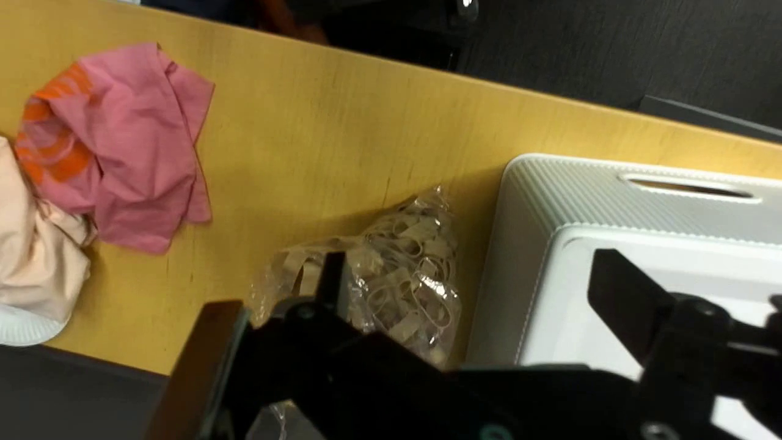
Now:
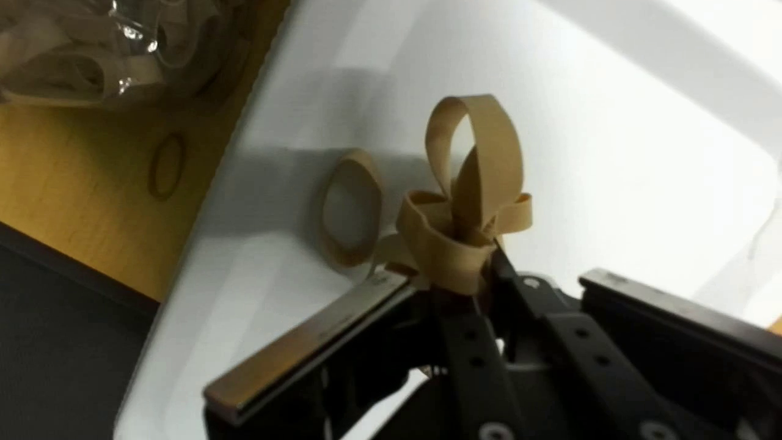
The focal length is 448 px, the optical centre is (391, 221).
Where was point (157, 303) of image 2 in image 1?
out of view
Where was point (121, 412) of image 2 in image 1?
out of view
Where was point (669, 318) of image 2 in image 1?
on the gripper
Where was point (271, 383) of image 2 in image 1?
on the gripper
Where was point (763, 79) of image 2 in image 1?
out of view
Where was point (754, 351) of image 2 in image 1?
on the gripper
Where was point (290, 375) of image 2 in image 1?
on the gripper
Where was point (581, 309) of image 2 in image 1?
on the gripper
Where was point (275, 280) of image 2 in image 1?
out of view
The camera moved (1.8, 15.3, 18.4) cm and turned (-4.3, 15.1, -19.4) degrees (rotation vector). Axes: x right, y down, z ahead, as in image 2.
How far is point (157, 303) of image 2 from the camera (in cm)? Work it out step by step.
In image 1: out of view, so can't triangulate
Depth by eye ≈ 40.8 cm
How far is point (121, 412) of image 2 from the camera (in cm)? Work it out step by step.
In image 1: out of view, so can't triangulate
Depth by eye ≈ 25.4 cm
